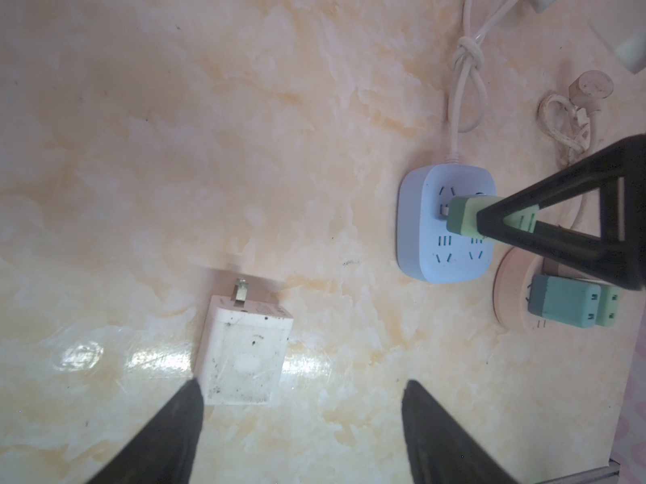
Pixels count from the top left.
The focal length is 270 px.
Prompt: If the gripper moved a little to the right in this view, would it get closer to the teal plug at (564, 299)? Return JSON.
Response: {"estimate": "yes"}

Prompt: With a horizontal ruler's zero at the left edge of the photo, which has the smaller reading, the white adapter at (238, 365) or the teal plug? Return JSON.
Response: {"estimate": "the white adapter"}

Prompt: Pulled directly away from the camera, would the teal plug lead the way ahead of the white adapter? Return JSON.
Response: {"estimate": "yes"}

